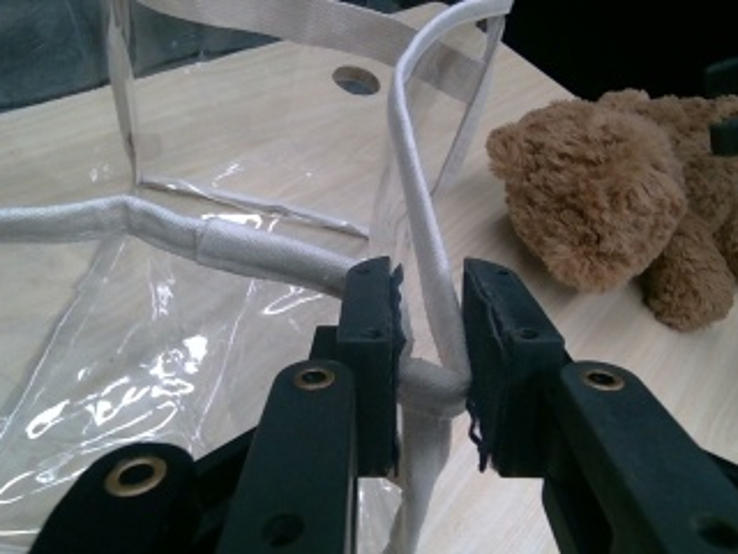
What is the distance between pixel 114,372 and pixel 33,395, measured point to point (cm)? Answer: 4 cm
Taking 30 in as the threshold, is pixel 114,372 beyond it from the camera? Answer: no
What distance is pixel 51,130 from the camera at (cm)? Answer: 38 cm
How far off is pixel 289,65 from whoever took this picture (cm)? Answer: 50 cm
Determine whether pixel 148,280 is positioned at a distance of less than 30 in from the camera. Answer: yes
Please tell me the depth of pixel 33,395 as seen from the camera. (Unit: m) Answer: 0.27 m
